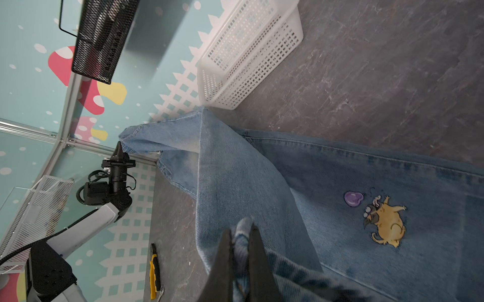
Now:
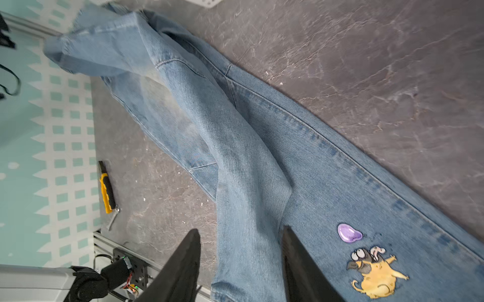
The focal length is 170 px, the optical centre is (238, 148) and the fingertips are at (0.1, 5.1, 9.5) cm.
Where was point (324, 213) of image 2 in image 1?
[331, 193]
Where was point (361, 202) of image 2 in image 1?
[349, 170]
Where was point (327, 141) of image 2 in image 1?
[313, 144]
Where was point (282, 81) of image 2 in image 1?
[279, 126]
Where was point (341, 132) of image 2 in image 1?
[320, 136]
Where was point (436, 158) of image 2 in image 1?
[376, 125]
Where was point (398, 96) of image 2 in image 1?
[340, 106]
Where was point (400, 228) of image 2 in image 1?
[381, 174]
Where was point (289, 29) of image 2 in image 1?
[275, 102]
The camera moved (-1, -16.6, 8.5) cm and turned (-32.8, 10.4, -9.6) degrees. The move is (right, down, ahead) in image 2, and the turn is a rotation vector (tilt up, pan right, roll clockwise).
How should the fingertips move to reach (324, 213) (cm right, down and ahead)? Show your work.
In image 1: (331, 193)
Lens distortion: small
With the camera's turn undone = (331, 193) rotated by (32.8, -10.4, 9.6) degrees = (293, 105)
Parallax in y = 105 - 213 = -108 px
Pixels from centre = 105 - 148 = -43 px
Depth = (focal length * move down - pixels from centre * move ahead) / parallax = (170 * (-16.6) - (-43) * 8.5) / (-108) = (-2822 - (-365.5)) / (-108) = -2456.5 / (-108) = 22.7 cm
Right of the camera ≈ 11.5 cm
Down from the camera ≈ 8.2 cm
Offset = (right, down, depth) - fingertips = (11.5, 8.2, 22.7) - (0.1, 5.1, 9.5) = (11.4, 3.1, 13.2) cm
If I closed now, would that point be between the fingertips? no
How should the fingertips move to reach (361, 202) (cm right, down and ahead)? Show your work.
In image 1: (349, 170)
Lens distortion: small
With the camera's turn undone = (349, 170) rotated by (32.8, -10.4, 9.6) degrees = (317, 87)
Parallax in y = 87 - 202 = -115 px
Pixels from centre = 87 - 148 = -61 px
Depth = (focal length * move down - pixels from centre * move ahead) / parallax = (170 * (-16.6) - (-61) * 8.5) / (-115) = (-2822 - (-518.5)) / (-115) = -2303.5 / (-115) = 20.0 cm
Right of the camera ≈ 14.5 cm
Down from the camera ≈ 6.0 cm
Offset = (right, down, depth) - fingertips = (14.5, 6.0, 20.0) - (0.1, 5.1, 9.5) = (14.4, 0.9, 10.5) cm
If I closed now, would that point be between the fingertips? no
